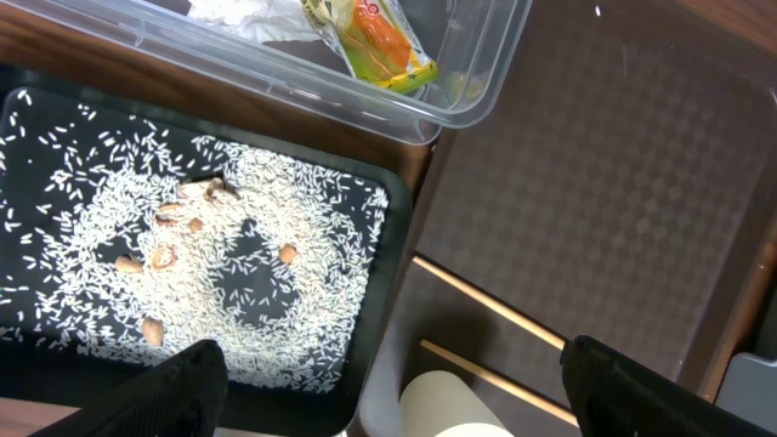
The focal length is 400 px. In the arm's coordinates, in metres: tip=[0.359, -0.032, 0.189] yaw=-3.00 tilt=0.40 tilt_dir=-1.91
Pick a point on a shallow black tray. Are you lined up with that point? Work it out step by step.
Shallow black tray: pixel (44, 376)
Spot straight below the gripper: (338, 237)
Offset right in the picture ≈ -0.191 m
Offset up in the picture ≈ -0.086 m
Picture right, in the arm's axes = (cos(yaw), sin(yaw)) = (cos(-3.00), sin(-3.00)) = (-0.990, -0.141)
Picture up, in the arm's axes = (-sin(yaw), cos(yaw)) = (0.141, -0.990)
Move = offset right × picture right + offset up × picture up = -0.191 × (-0.990, -0.141) + (-0.086) × (0.141, -0.990) = (0.177, 0.112) m
Goal = tip + move = (0.359, -0.032) + (0.177, 0.112) = (0.536, 0.080) m
Distance to move = √(0.177² + 0.112²) = 0.209 m
Lined up (within 0.02 m)? 0.209 ≥ 0.02, so no
